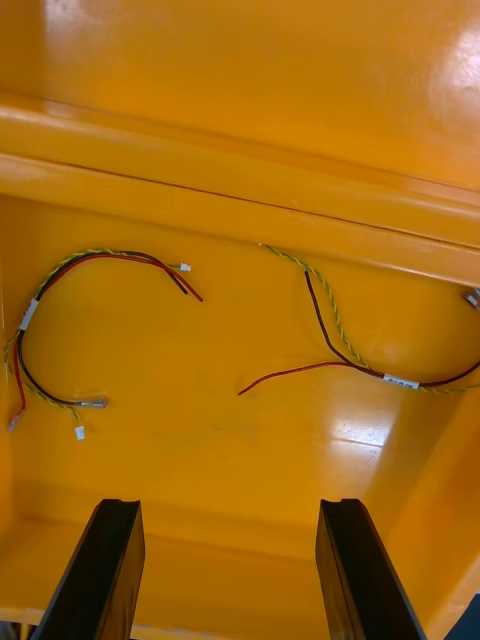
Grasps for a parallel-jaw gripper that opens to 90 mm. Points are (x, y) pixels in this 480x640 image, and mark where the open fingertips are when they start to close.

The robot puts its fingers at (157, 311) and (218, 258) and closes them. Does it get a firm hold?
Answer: Yes

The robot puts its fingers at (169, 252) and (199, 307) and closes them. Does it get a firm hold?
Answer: No

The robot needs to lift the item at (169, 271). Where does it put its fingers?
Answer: [[162, 309], [206, 251]]

